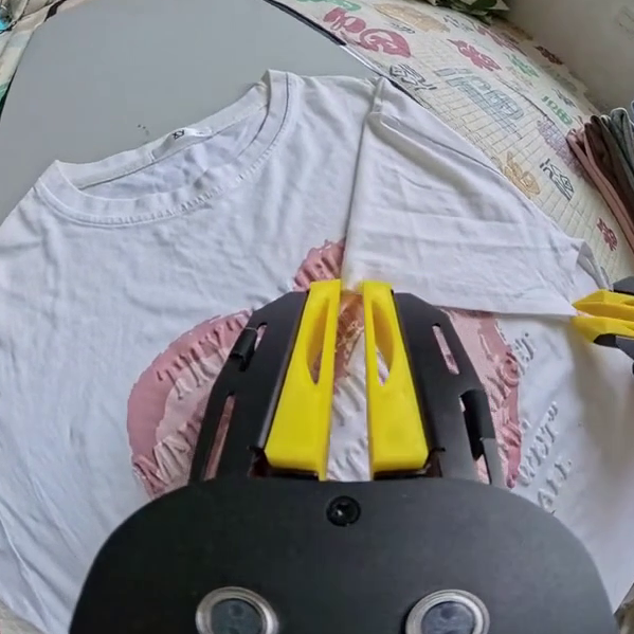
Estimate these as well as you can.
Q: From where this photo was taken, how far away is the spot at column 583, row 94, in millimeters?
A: 666 mm.
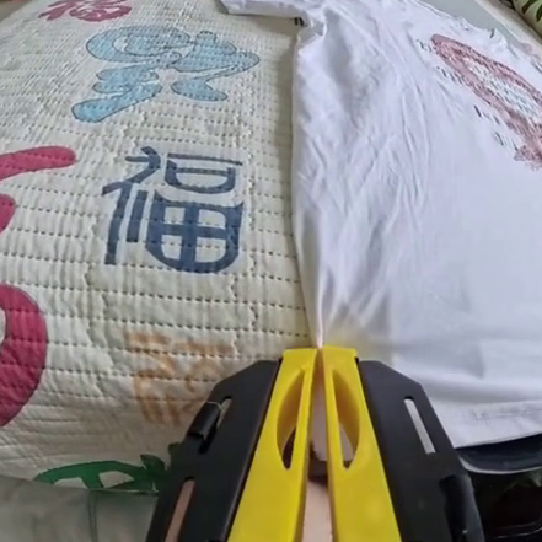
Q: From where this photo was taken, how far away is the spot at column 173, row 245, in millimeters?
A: 222 mm.
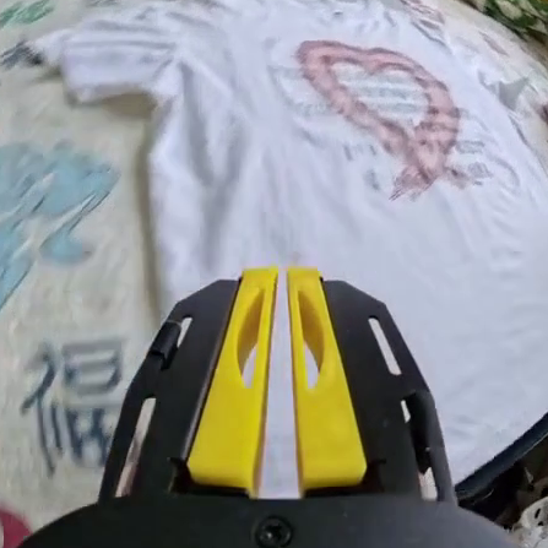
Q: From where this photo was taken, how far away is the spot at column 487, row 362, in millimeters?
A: 347 mm.
